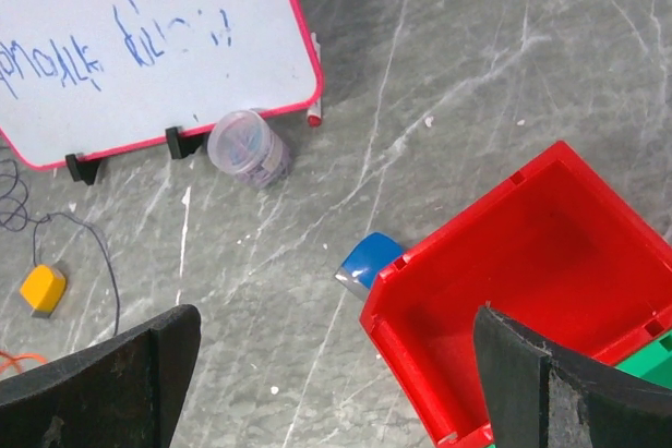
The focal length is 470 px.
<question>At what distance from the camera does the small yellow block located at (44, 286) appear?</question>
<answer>Approximately 52.2 cm</answer>
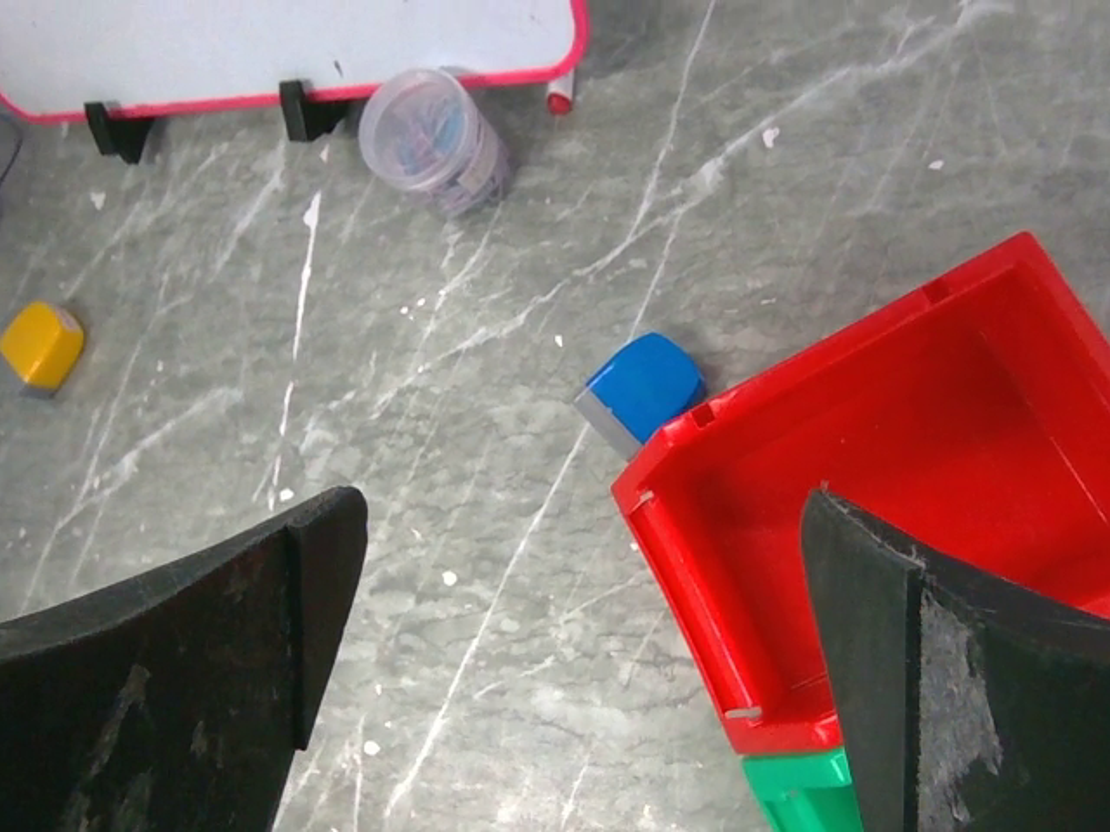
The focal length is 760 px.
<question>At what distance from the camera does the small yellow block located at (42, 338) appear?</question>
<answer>Approximately 46.3 cm</answer>
